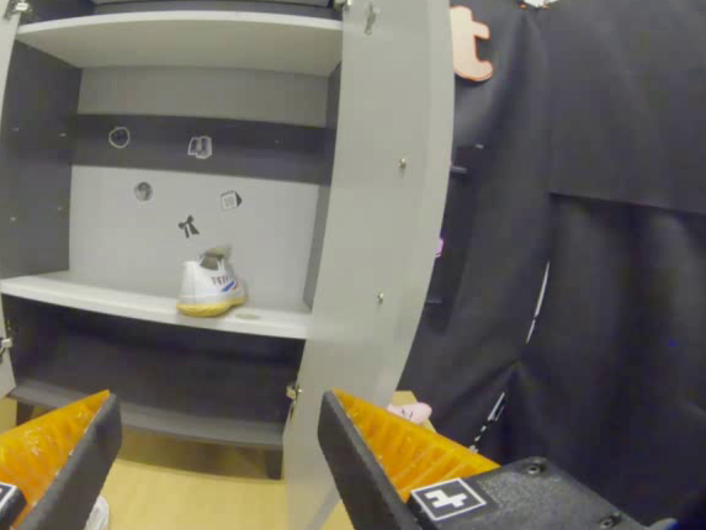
Estimate the distance from the camera to point (520, 399). [m] Answer in JSON.
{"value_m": 1.091}
Depth of point (0, 100) from the viewer, in m? Answer in JSON.
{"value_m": 0.326}
Between the shelf located at (150, 306) and point (555, 254), which is at greater depth? Answer in JSON.
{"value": "point (555, 254)"}
Determine whether point (543, 332) is positioned at a distance of less than 2.4 m from the camera. Answer in JSON.
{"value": true}
